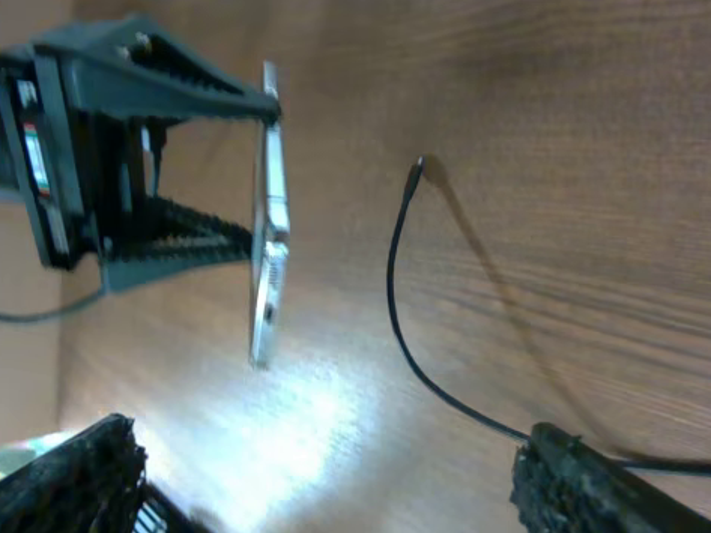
> Tell me by how much the spot at 172,135 is farther from the camera than the spot at 409,176. Tell me briefly.
The spot at 172,135 sits deeper in the scene than the spot at 409,176, by 22.5 centimetres.
> distance from camera to the spot at 248,206? Tell me briefly.
The distance between the lens and the spot at 248,206 is 47.2 centimetres.
> The spot at 268,514 nearer to the lens than the spot at 169,209?
No.
> what depth is the spot at 576,260 at
Tell me briefly.
Relative to the camera, the spot at 576,260 sits at a depth of 27.7 centimetres.
